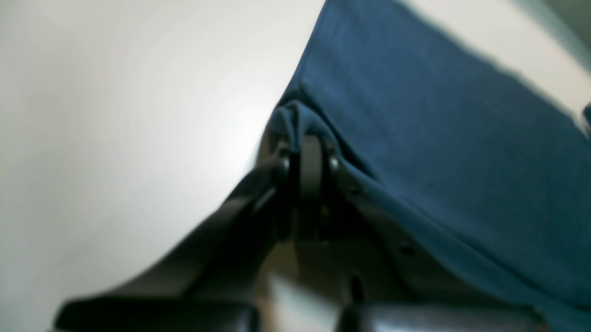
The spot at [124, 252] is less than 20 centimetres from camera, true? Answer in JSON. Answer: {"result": true}
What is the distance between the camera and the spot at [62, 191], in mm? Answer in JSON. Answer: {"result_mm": 148}
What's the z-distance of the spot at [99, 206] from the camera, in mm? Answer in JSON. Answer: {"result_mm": 150}
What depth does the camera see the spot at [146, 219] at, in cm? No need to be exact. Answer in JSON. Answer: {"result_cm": 15}
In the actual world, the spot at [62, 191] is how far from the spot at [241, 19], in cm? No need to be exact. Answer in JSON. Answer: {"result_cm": 20}
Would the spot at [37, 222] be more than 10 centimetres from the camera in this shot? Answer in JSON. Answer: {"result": true}
